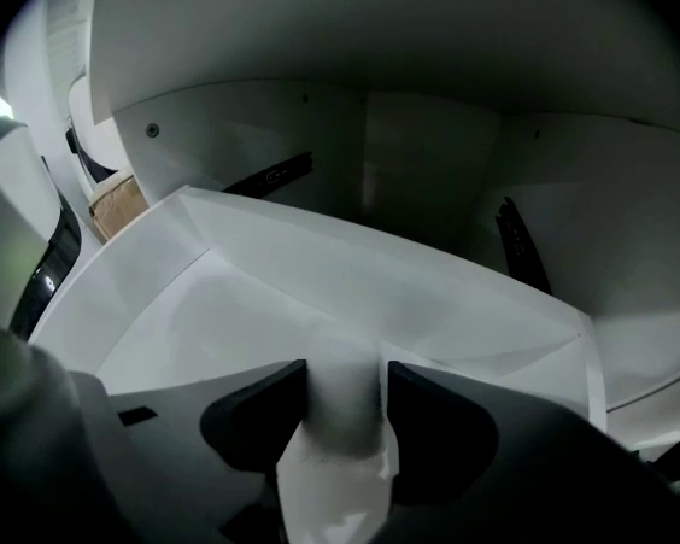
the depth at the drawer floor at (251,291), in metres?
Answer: 0.153 m or so.
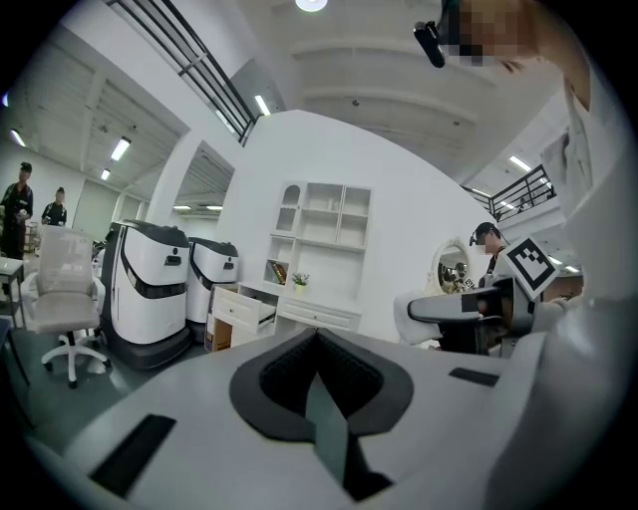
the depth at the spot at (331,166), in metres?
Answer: 1.831 m or so.
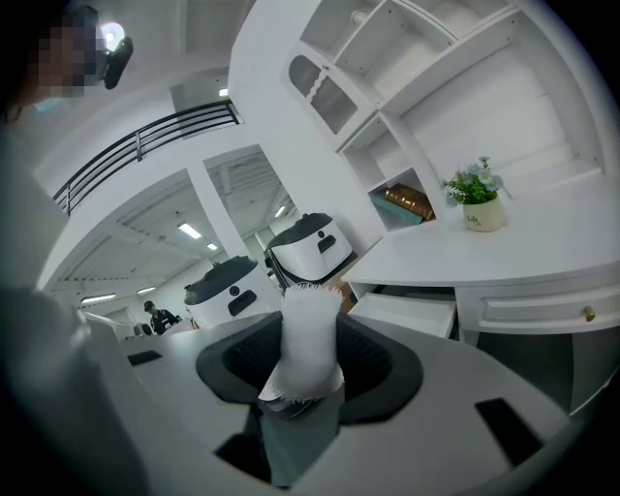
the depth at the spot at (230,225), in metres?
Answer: 1.463 m or so.
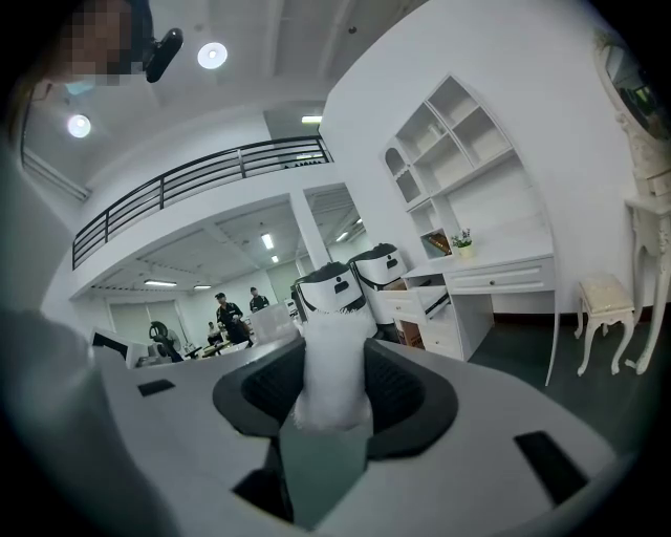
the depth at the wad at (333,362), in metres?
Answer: 0.094 m or so.
